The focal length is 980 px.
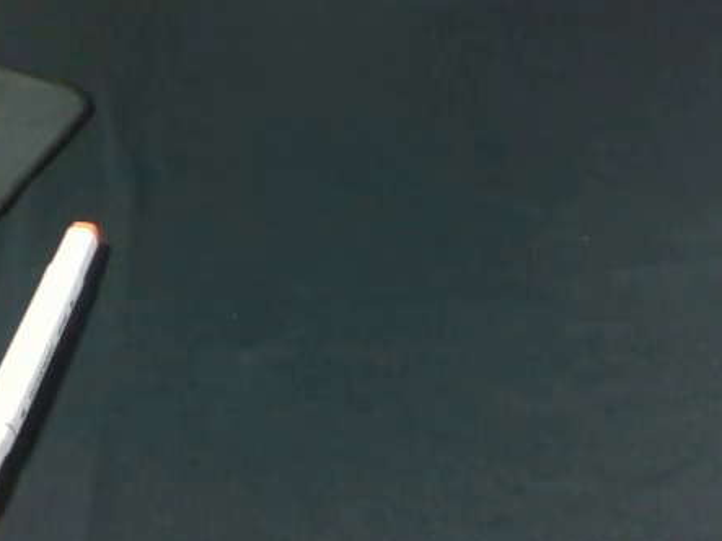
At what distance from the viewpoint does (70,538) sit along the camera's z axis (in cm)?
37.2

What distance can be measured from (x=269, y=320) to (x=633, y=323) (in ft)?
0.540

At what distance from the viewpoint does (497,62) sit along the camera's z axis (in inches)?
22.81

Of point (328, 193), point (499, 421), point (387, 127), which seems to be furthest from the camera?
point (387, 127)

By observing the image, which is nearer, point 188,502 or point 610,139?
point 188,502

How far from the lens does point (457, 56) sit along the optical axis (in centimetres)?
58.3

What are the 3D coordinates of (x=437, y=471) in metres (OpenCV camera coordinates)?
(0.031, 0.081, 0.397)

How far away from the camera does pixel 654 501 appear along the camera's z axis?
393 mm

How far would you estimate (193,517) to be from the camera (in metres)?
0.380

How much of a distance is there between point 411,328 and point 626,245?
4.68 inches

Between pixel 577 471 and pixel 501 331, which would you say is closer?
pixel 577 471

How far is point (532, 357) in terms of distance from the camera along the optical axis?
1.435 feet

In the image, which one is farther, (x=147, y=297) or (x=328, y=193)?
(x=328, y=193)

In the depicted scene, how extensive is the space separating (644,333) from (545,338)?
4.5cm

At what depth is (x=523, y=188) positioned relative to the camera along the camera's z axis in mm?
510

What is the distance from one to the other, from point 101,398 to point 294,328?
9.0cm

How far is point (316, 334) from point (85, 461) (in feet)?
0.376

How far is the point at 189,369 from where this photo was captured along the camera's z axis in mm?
426

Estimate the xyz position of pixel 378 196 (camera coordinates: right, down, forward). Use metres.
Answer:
(0.009, -0.038, 0.502)

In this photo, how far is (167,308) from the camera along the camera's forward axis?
44.8cm

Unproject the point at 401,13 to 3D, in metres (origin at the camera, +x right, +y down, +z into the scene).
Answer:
(0.025, -0.157, 0.611)

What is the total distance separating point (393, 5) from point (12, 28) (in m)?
0.230

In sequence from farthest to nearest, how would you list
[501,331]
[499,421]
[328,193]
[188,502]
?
[328,193], [501,331], [499,421], [188,502]
